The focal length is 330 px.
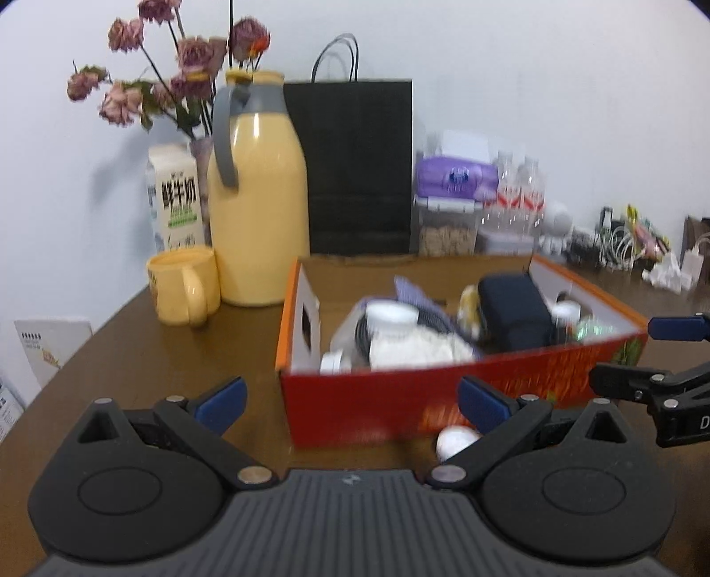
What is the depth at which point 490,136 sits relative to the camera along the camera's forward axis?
23.42 inches

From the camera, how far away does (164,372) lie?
29.0 centimetres

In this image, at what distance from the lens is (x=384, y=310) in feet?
0.842

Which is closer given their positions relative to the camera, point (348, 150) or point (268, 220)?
point (268, 220)

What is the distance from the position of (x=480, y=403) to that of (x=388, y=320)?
5.36 inches

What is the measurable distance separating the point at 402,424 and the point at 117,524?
193 millimetres

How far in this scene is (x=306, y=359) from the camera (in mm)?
253

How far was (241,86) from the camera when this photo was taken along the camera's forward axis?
34.5cm

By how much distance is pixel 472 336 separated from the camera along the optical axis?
31.7 cm

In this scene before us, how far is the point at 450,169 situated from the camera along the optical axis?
0.497 metres

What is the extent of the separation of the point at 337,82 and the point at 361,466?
0.530m

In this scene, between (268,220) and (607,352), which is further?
(268,220)

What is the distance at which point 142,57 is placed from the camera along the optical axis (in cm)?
46.9

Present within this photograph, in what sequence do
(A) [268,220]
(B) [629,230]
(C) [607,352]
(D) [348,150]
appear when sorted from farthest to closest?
(B) [629,230], (D) [348,150], (A) [268,220], (C) [607,352]

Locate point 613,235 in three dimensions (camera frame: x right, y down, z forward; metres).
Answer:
(0.646, -0.153, 0.626)

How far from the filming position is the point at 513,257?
0.417 metres

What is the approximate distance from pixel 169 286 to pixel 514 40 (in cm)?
81.6

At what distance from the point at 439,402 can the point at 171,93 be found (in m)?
0.592

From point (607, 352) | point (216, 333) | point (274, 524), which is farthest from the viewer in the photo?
point (216, 333)

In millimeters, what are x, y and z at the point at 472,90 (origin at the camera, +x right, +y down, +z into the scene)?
(245, -426, 556)

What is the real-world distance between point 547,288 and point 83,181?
95.7 centimetres

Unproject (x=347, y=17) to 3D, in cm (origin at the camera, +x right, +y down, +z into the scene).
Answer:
(-1.2, -55.3, 48.5)
